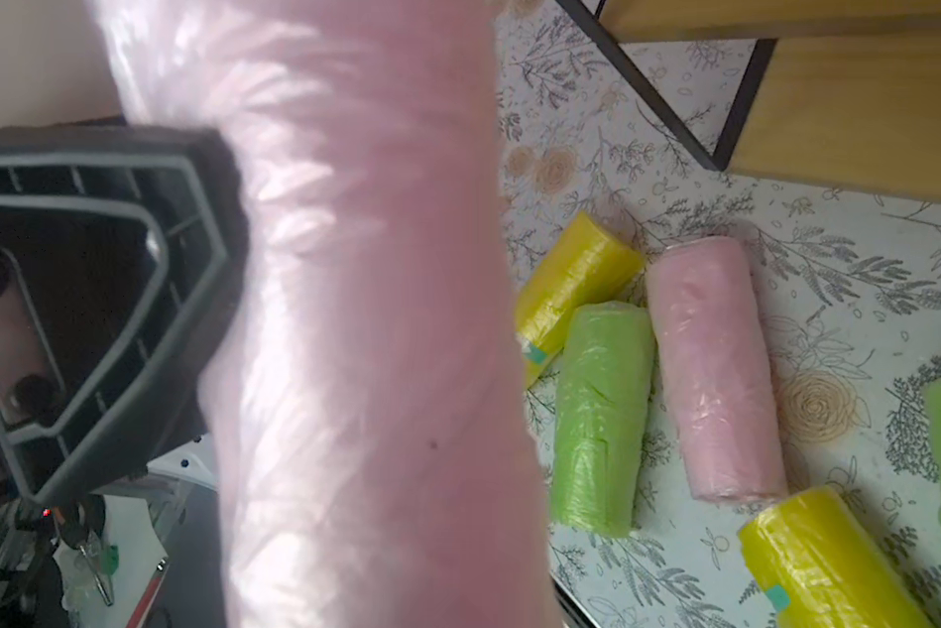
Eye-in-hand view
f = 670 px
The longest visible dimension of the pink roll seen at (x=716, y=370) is 143 mm.
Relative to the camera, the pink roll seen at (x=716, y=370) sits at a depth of 374 mm.
